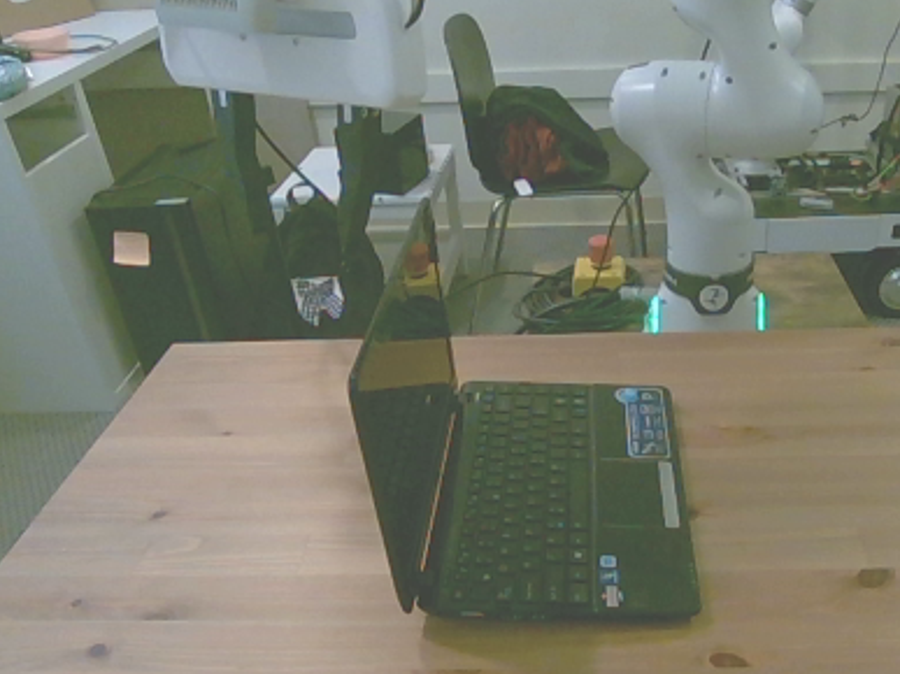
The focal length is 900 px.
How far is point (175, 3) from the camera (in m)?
0.59
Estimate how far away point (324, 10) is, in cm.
54.9
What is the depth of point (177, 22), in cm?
60.1
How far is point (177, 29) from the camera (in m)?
0.60
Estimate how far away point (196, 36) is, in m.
0.60
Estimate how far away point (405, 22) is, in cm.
54.1
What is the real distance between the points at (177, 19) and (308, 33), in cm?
11.2
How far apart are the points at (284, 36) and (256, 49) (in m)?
0.03
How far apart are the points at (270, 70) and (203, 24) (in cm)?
6.1
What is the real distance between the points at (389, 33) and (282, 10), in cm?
8.4
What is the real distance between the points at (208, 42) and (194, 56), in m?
0.02
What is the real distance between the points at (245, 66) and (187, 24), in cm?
5.4
